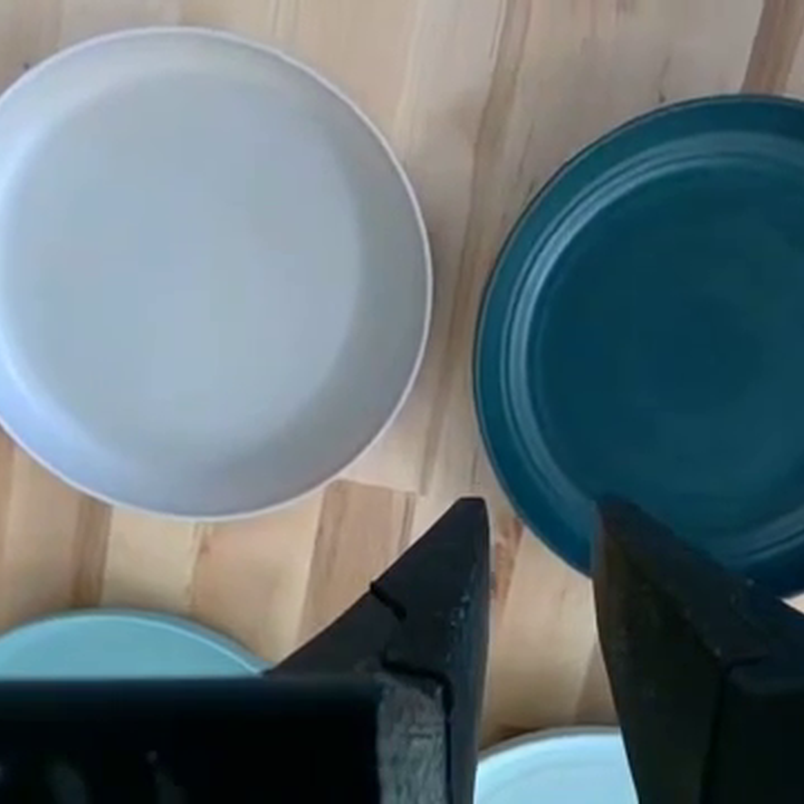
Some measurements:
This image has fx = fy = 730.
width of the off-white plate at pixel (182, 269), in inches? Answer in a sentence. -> Side to side, the width of the off-white plate at pixel (182, 269) is about 7.4 inches.
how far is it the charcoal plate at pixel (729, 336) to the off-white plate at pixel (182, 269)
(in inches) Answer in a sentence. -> The actual distance between the charcoal plate at pixel (729, 336) and the off-white plate at pixel (182, 269) is close to 8.9 inches.
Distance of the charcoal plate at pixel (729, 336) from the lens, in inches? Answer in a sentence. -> The z-distance from the camera to the charcoal plate at pixel (729, 336) is 11.8 inches.
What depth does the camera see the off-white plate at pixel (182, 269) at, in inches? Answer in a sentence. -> The distance from the camera to the off-white plate at pixel (182, 269) is 11.5 inches.
